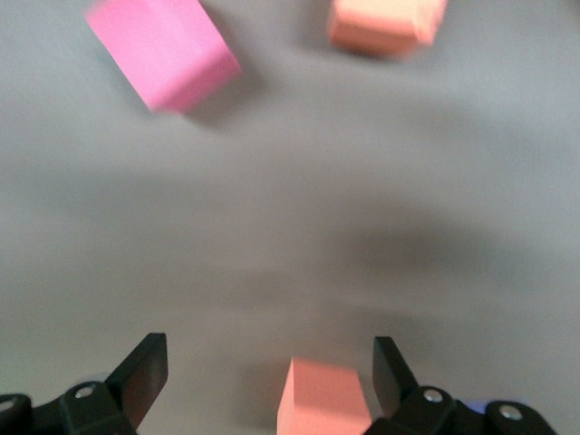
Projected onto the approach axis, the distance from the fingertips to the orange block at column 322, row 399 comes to 9.7 cm.
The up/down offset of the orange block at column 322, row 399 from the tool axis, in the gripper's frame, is 8.3 cm down.
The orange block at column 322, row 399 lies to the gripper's right.
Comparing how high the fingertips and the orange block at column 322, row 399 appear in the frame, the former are higher.
